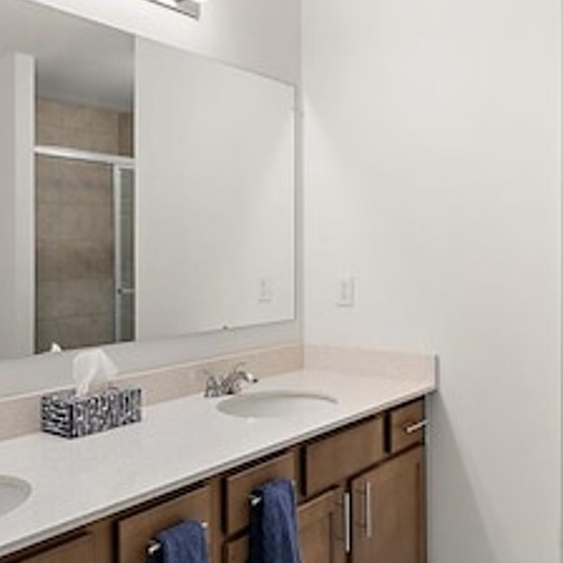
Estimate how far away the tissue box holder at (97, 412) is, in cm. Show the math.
Edge pixels: (39, 416), (143, 408)
Actual span ≈ 26.4 cm
Span in pixels = √((143 − 39)² + (416 − 408)²) = 104 px
Focal length ≈ 730 px
Distance = focal length × actual span / span in pixels = 730 × 26.4 / 104 = 185.3 cm
